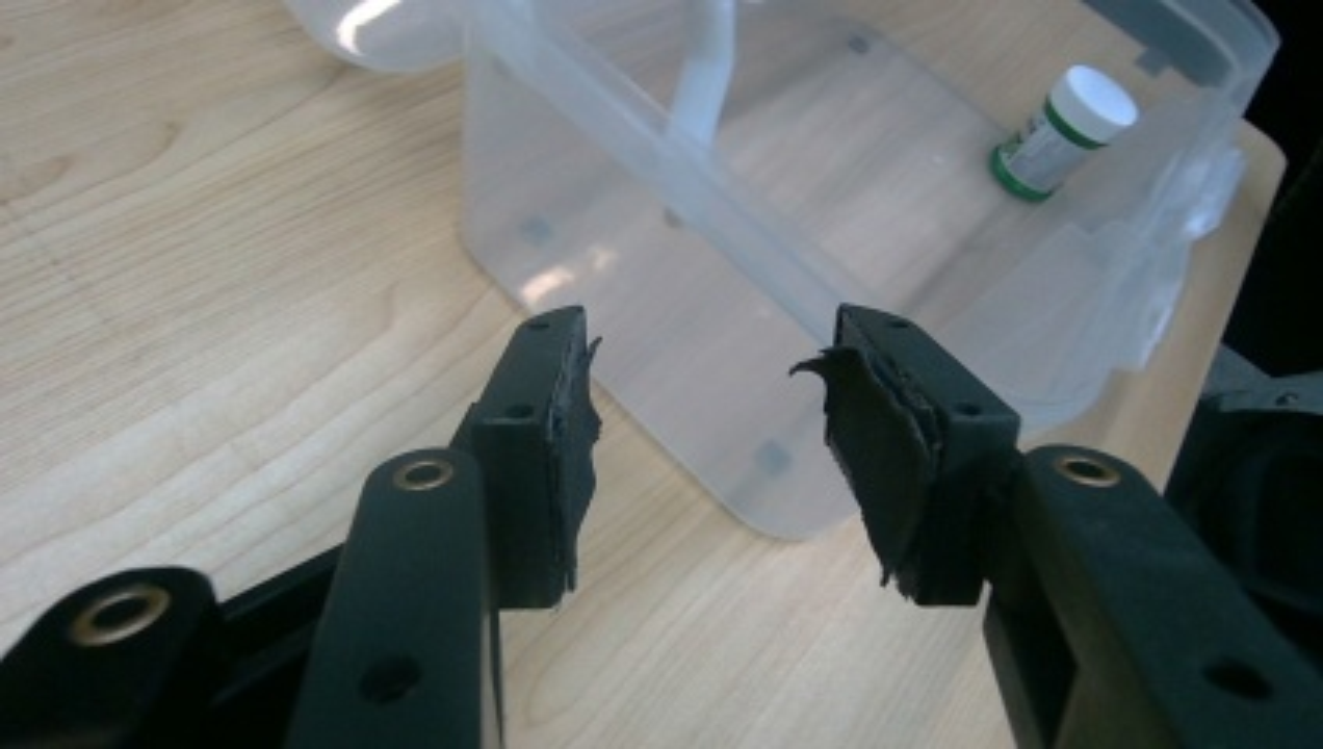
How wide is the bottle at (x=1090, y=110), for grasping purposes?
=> 3.1 centimeters
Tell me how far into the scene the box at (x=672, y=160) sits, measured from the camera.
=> 14.6 centimeters
